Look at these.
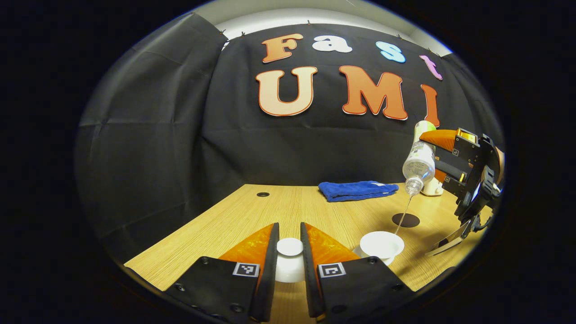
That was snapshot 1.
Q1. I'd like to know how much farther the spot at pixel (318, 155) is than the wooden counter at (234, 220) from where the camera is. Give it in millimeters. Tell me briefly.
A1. Estimated 279 millimeters.

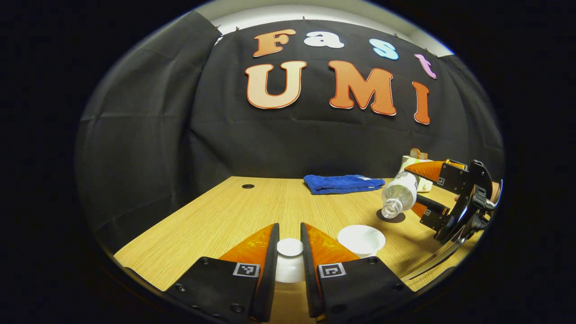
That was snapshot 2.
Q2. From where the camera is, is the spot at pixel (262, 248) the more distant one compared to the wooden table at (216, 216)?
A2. Nope.

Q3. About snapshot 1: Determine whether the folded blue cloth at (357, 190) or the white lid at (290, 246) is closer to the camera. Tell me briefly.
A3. That would be the white lid.

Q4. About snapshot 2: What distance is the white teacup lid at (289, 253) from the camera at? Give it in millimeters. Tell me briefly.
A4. The white teacup lid at (289, 253) sits about 93 millimeters away.

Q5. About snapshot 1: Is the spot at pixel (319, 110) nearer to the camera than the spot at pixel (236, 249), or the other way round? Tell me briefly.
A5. That's the spot at pixel (236, 249).

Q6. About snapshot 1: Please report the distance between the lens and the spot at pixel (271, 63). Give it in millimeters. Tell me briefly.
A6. Looks like 592 millimeters.

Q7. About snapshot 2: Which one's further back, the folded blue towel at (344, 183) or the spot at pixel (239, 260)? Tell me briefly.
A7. My answer is the folded blue towel at (344, 183).

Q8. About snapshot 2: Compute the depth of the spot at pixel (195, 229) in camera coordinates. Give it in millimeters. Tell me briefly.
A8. About 236 millimeters.

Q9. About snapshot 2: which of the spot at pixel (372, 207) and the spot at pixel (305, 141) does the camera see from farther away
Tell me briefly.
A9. The spot at pixel (305, 141) is more distant.

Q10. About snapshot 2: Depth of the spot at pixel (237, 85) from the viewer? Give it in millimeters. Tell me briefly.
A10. Estimated at 605 millimeters.

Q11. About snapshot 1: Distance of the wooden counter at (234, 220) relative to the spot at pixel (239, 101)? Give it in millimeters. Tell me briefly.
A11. Roughly 632 millimeters in a straight line.

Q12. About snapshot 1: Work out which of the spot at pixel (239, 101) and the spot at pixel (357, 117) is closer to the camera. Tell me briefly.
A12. The nearer one is the spot at pixel (357, 117).

